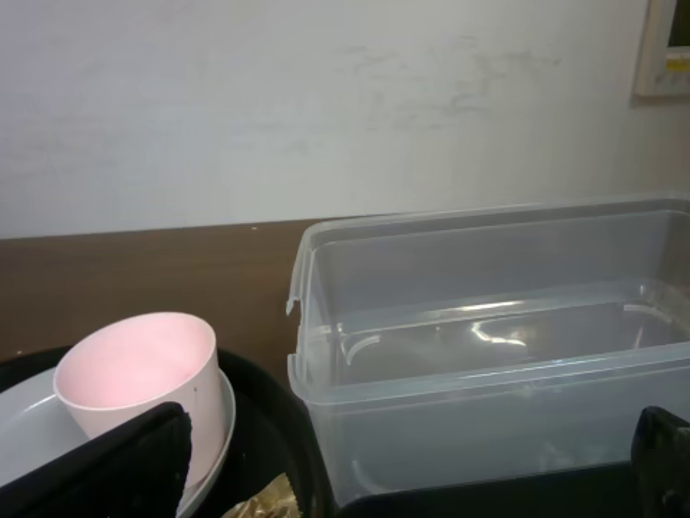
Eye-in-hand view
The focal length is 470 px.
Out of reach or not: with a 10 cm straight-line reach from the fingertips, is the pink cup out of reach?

Yep.

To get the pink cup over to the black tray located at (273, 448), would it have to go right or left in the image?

Right.

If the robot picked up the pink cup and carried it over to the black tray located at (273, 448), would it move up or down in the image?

Down.

